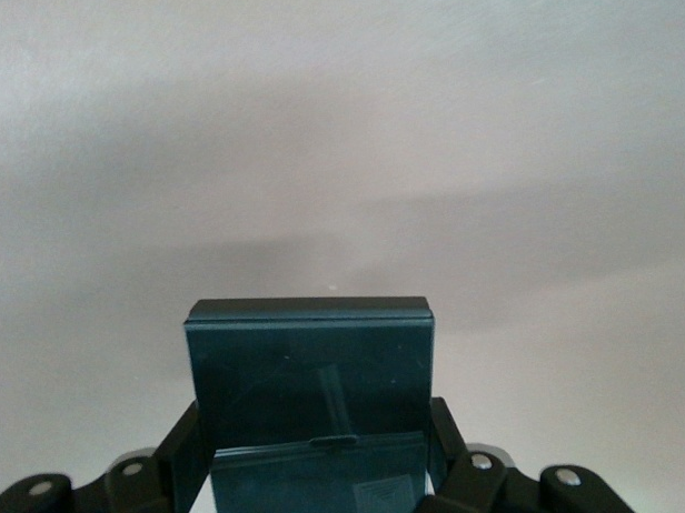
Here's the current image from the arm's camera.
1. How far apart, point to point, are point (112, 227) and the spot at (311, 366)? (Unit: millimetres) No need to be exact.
158 millimetres
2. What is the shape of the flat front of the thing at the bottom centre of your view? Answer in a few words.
Roughly rectangular
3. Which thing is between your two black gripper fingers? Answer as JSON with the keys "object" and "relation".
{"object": "dark teal box-like object", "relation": "between the two black gripper fingers"}
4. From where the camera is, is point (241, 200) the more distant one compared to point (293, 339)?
yep
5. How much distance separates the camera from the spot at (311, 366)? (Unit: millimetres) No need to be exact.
123 millimetres
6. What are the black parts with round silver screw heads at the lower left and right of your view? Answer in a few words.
Your gripper's fingers
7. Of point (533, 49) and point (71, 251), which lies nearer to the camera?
point (533, 49)
